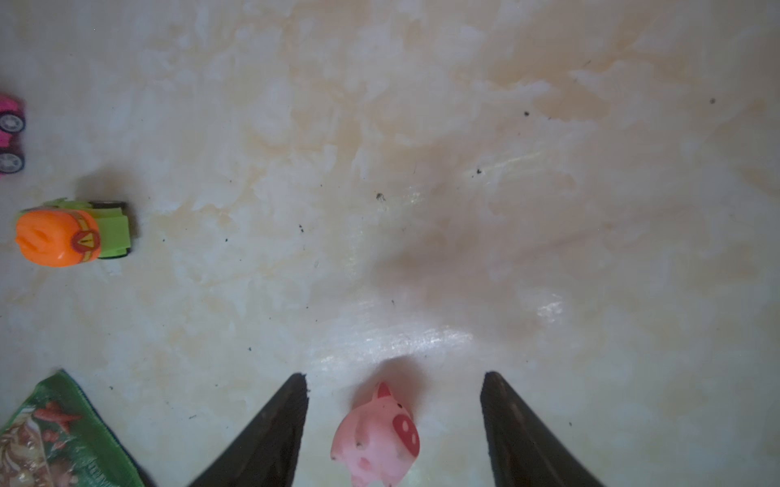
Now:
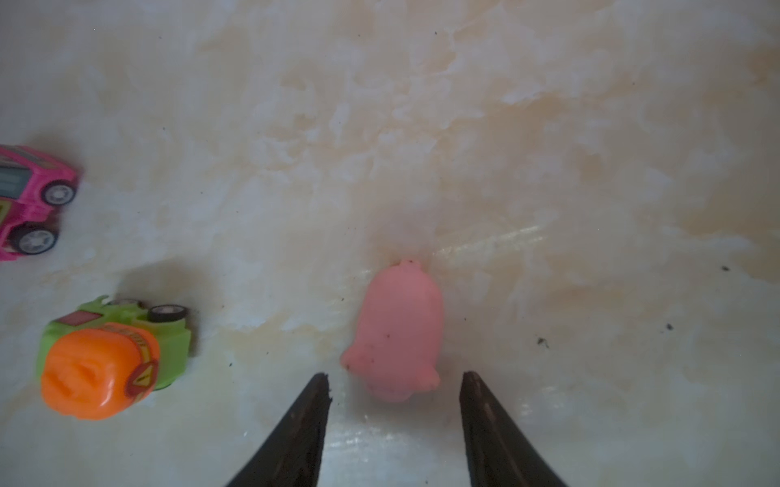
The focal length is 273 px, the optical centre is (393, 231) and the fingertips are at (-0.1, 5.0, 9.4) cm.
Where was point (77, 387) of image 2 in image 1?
[39, 244]
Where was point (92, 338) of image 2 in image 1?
[42, 214]
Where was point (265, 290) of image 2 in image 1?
[176, 181]
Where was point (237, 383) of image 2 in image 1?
[170, 252]
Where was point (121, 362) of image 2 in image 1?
[64, 228]
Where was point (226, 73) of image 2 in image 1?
out of view
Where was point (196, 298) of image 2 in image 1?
[129, 193]
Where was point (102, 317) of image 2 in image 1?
[57, 208]
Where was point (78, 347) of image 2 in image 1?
[31, 218]
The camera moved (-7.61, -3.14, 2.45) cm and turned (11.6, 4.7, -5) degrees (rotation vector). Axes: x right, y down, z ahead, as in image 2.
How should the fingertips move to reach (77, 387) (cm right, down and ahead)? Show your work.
Match in image 1: (39, 244)
Lens distortion: small
Corrected for the turn = (39, 244) rotated by (-11.6, -4.7, 5) degrees = (-39, 269)
Parallax in y = 269 − 387 = -118 px
Pixels from centre = 269 − 231 = 38 px
Depth = (focal length × move down − pixels from centre × move ahead) / parallax = (273 × (-3.14) − 38 × 2.45) / (-118) = (-857.22 − 93.1) / (-118) = -950.32 / (-118) = 8.1 cm
Right of the camera ≈ -9.4 cm
Down from the camera ≈ 4.3 cm
From the fingertips = (right, down, depth) − fingertips = (-9.4, 4.3, 8.1) − (-0.1, 5.0, 9.4) = (-9.3, -0.7, -1.3) cm
Between the fingers? no
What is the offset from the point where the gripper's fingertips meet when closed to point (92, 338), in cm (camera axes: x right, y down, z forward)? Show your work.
Match in image 1: (42, 214)
Lens distortion: small
Corrected for the turn = (42, 214) rotated by (-11.6, -4.7, 5) degrees = (-22, 235)
Parallax in x = -22 − 92 = -114 px
Pixels from centre = -22 − 393 = -415 px
Depth = (focal length × move right − pixels from centre × move ahead) / parallax = (273 × (-7.61) − (-415) × 2.45) / (-114) = (-2077.53 − (-1016.75)) / (-114) = -1060.78 / (-114) = 9.3 cm
Right of the camera ≈ -10.3 cm
Down from the camera ≈ 3.4 cm
From the fingertips = (right, down, depth) − fingertips = (-10.3, 3.4, 9.3) − (-0.1, 5.0, 9.4) = (-10.2, -1.6, -0.1) cm
Between the fingers? no
